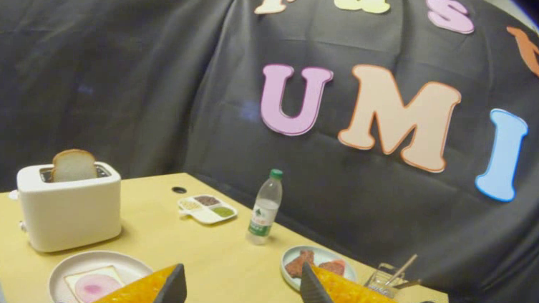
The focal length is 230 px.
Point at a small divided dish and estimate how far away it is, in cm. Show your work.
Position in the image: (206, 208)
Edges: (178, 209), (235, 209)
Span in pixels = 235 - 178 = 57 px
Actual span ~ 18.2 cm
Distance from the camera = focal length * actual span / span in pixels = 230 * 18.2 / 57 = 73.4 cm
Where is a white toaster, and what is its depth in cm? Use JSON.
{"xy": [70, 207], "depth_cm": 33.1}
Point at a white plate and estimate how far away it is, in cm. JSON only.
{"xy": [64, 268], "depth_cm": 27.9}
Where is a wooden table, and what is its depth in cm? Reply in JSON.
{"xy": [230, 298], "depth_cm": 39.5}
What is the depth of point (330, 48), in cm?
67.5
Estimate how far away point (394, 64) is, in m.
0.560
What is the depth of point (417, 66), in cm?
51.4
